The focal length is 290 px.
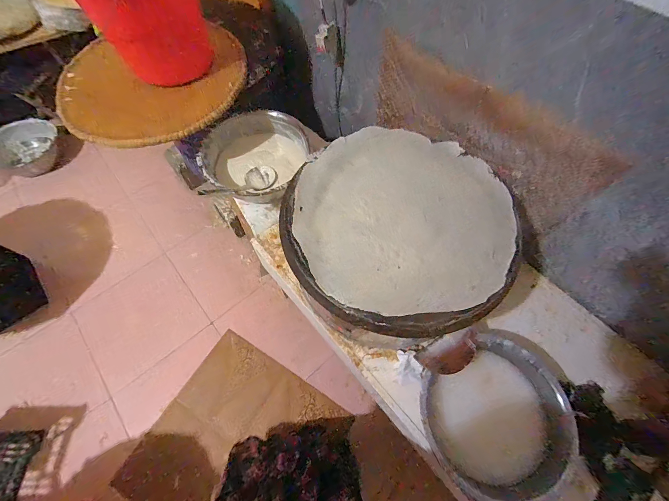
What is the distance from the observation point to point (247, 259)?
157.3 centimetres

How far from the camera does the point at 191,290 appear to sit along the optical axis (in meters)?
1.547

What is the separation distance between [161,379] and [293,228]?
1.263 metres

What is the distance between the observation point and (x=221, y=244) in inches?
63.66

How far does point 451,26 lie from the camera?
69.7 centimetres

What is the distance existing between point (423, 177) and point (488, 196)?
0.155m

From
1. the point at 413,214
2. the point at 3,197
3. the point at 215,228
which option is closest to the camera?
the point at 413,214

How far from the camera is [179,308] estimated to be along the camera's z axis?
1521 mm

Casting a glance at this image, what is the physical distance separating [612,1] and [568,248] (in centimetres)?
57.0

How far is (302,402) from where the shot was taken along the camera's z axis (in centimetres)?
125.8

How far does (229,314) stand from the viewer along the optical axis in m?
1.501

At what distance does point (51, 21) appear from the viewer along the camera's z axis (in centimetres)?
163.3

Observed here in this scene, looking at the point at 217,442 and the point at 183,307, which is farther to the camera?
the point at 183,307

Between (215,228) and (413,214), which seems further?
(215,228)

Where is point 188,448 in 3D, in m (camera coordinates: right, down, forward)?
(-0.602, 0.819, 1.195)

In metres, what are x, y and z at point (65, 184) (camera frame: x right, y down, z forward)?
(-1.926, -0.471, 2.068)

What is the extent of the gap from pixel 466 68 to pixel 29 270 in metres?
2.093

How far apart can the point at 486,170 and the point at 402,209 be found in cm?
23.2

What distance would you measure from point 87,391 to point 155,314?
0.412 meters

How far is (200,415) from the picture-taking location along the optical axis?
4.133 feet

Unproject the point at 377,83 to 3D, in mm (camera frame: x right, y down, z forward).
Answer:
(147, -574, 990)

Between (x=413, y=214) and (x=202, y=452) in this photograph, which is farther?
(x=202, y=452)

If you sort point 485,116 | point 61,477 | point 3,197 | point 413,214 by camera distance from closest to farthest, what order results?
point 413,214, point 485,116, point 61,477, point 3,197
